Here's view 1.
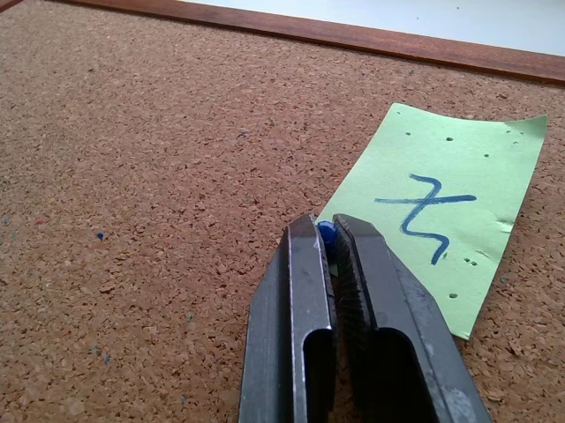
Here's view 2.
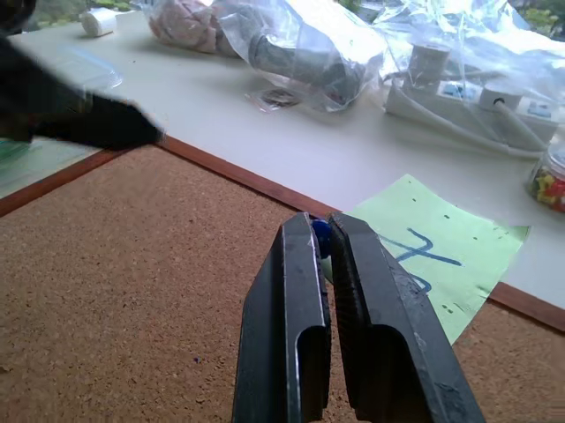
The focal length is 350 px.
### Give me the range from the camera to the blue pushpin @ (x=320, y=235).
87 mm

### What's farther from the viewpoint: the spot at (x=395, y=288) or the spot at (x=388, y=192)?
the spot at (x=388, y=192)

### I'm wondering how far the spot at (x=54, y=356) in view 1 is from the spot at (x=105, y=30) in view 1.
179 mm

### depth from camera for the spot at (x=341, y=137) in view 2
362 mm

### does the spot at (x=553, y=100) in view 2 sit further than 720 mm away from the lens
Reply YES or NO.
NO

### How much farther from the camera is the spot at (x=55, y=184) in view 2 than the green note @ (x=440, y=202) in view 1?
171 mm

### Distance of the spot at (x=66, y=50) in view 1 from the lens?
184 mm

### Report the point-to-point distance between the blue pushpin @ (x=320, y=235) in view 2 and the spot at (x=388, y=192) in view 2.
225 mm

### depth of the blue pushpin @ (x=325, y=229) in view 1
96 mm

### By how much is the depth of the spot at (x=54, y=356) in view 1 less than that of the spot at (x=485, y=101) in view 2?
235 mm

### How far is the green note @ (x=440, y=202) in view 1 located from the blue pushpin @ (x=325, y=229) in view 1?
38 mm

